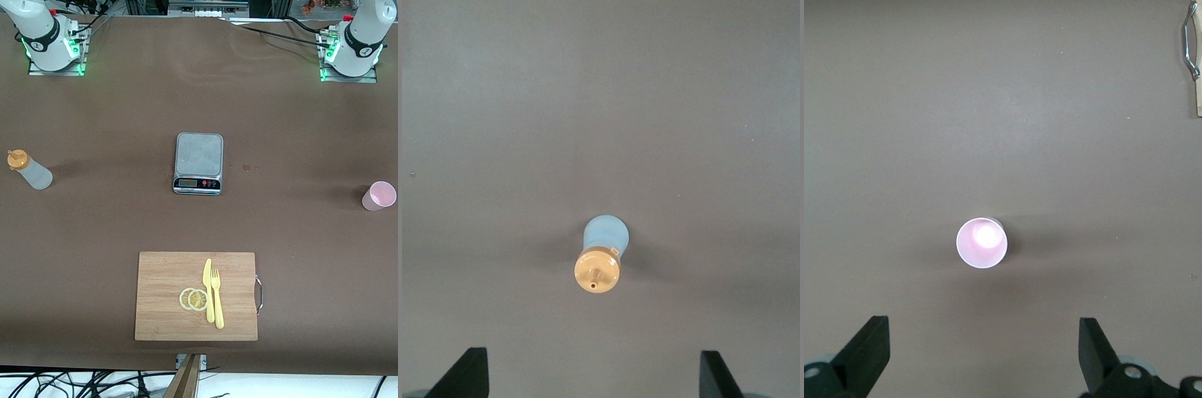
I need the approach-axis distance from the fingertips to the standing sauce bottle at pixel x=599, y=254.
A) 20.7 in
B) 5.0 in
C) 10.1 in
C
